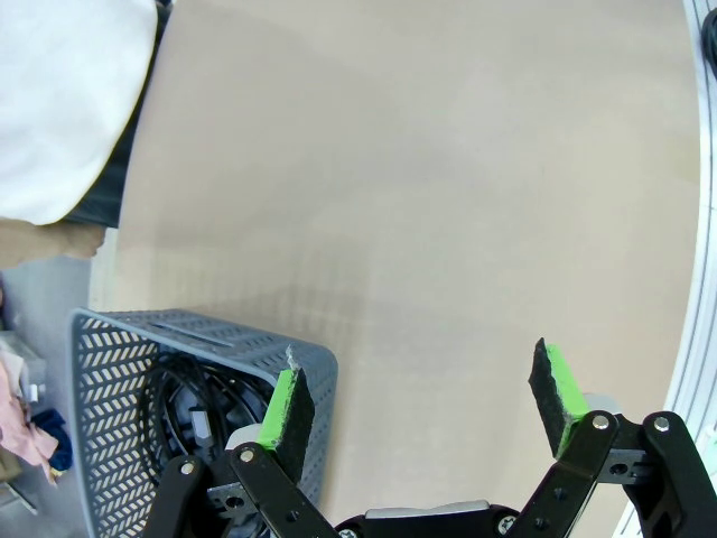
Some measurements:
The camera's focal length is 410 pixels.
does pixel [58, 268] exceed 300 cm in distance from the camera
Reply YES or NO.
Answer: NO
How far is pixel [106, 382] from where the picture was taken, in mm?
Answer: 332
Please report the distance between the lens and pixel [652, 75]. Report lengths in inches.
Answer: 10.8
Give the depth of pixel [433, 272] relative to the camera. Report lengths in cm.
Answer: 33.3
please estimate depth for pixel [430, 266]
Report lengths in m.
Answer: 0.333
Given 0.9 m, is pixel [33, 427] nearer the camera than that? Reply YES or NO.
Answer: NO
